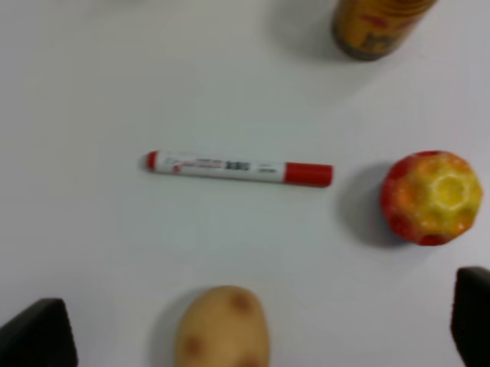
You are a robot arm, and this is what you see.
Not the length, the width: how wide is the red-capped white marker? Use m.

0.016 m

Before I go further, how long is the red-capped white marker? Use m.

0.146 m

